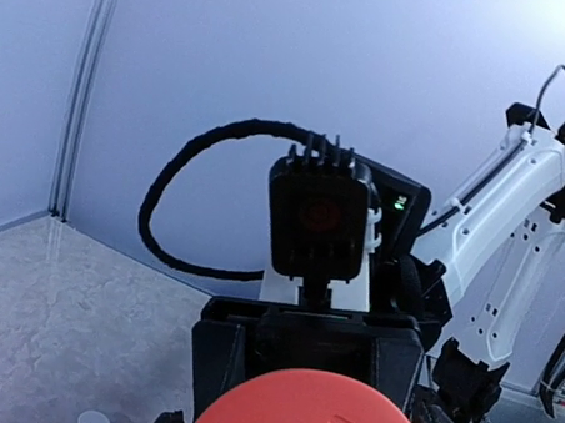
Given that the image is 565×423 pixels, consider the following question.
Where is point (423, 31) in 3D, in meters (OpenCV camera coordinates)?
(0.215, -0.278, 0.619)

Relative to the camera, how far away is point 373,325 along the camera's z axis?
19.5cm

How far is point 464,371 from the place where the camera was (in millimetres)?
465

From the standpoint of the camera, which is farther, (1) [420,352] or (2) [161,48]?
(2) [161,48]

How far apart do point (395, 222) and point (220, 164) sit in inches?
20.51

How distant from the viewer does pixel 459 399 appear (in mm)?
469

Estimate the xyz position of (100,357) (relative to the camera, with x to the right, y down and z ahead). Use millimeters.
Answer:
(-221, 176, 484)

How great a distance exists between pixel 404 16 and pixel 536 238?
0.398 meters

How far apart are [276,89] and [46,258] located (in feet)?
1.511

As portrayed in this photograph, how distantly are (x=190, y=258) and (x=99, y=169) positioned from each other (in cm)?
25.4

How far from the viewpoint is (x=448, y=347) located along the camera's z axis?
486 millimetres

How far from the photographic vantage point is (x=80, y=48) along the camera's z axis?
734 mm

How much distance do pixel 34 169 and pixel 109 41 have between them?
277 millimetres

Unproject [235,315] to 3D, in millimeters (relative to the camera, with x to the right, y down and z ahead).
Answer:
(-22, 48, 202)

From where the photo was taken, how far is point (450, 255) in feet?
1.050

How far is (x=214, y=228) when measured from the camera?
2.536 feet

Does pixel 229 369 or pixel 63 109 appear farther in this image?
pixel 63 109

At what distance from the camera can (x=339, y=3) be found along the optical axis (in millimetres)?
640

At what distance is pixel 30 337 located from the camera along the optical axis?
46.2 centimetres

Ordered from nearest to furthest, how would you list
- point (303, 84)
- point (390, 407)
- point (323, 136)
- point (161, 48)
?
point (390, 407) < point (323, 136) < point (303, 84) < point (161, 48)

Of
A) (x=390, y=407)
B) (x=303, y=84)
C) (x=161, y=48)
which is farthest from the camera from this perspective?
(x=161, y=48)

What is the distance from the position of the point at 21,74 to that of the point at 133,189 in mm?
299

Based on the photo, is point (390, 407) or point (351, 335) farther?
point (351, 335)
